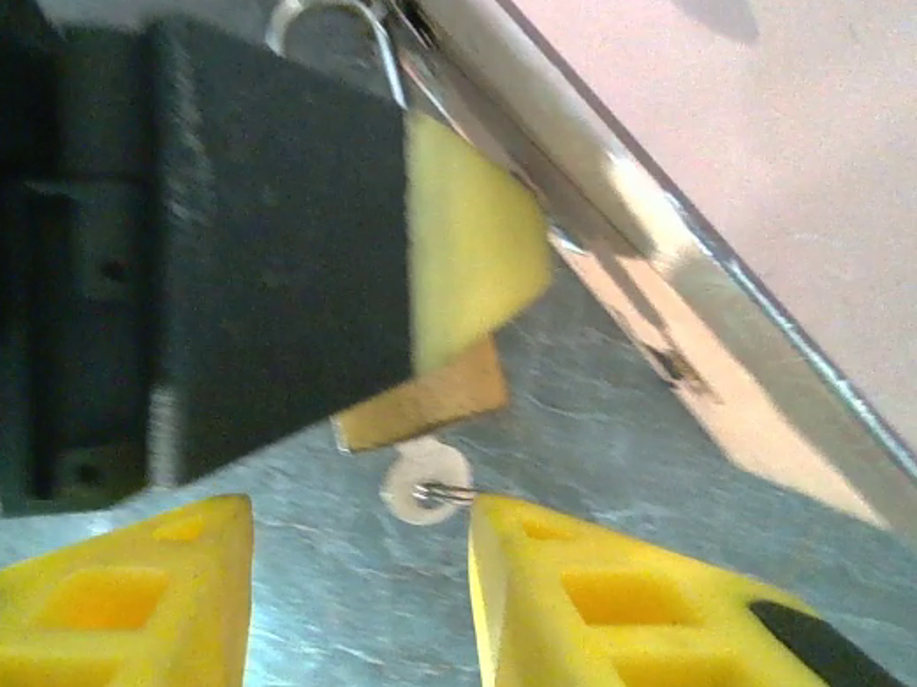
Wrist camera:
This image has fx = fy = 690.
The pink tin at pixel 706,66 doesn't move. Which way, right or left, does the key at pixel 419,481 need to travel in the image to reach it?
right

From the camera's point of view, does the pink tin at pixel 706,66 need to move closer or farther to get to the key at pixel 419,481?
farther

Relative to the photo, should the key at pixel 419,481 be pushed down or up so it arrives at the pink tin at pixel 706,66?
up

